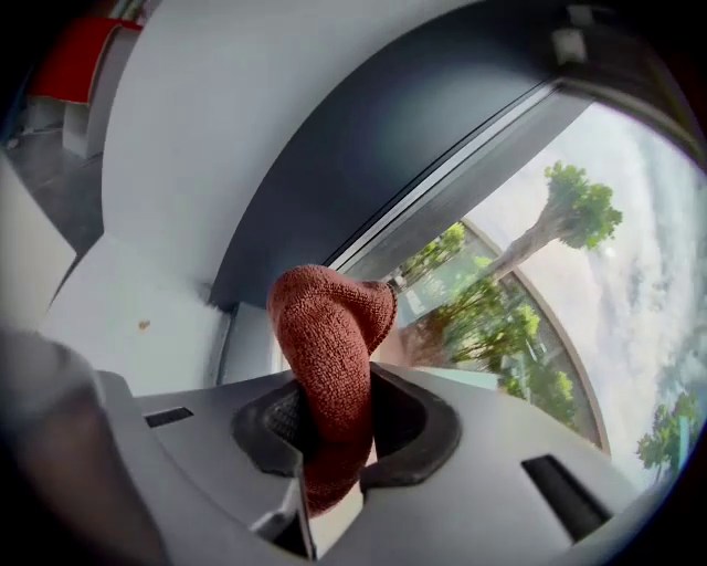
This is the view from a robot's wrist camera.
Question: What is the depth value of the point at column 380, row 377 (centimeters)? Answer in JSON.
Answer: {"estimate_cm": 8.0}

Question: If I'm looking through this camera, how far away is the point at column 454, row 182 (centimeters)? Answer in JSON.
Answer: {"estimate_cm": 15.8}

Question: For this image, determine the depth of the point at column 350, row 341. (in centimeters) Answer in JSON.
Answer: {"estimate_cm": 7.9}

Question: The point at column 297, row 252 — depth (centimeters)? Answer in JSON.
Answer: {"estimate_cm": 20.6}

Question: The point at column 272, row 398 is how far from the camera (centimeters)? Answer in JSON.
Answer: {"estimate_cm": 5.7}

